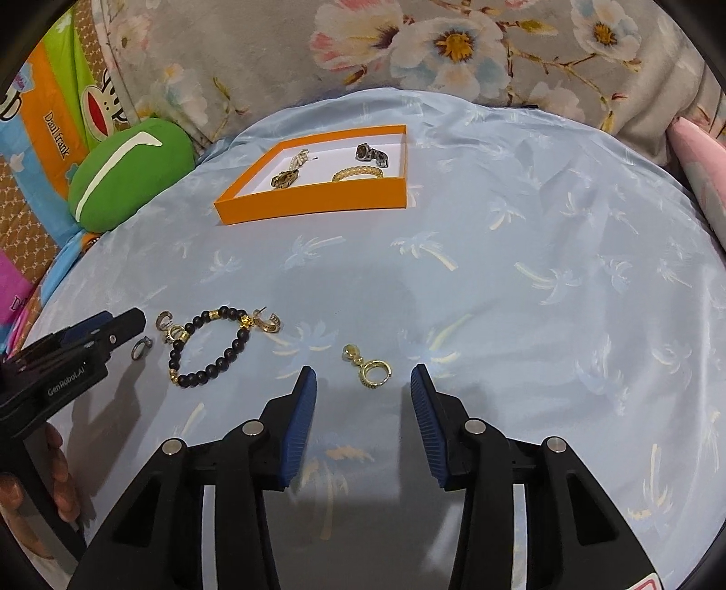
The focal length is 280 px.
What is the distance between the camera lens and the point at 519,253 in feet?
0.621

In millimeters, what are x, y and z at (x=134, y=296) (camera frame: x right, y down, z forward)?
(-247, -9, 227)

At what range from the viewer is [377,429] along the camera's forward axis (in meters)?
0.123

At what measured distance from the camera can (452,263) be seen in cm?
19.2

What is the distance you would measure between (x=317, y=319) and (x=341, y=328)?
0.018 metres

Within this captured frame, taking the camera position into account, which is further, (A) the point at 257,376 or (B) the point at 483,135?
(B) the point at 483,135

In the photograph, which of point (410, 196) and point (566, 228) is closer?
point (566, 228)

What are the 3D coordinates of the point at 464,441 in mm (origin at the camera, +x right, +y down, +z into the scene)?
(27, 37, 66)

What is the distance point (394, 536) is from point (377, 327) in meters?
0.113

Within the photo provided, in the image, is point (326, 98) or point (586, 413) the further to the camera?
point (326, 98)

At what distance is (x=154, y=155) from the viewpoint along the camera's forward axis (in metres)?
0.433

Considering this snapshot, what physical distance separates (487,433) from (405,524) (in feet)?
0.208

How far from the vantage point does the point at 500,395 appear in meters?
0.123

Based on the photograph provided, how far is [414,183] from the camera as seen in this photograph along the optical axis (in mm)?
281

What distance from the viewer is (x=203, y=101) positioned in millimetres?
435

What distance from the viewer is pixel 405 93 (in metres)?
0.367

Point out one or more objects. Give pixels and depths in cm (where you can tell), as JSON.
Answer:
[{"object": "black bead bracelet", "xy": [213, 347]}, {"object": "light blue palm-print cloth", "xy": [522, 272], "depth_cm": 17.5}, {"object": "gold pendant earring", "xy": [370, 366], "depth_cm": 14.5}]

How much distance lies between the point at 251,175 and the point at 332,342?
0.294 meters
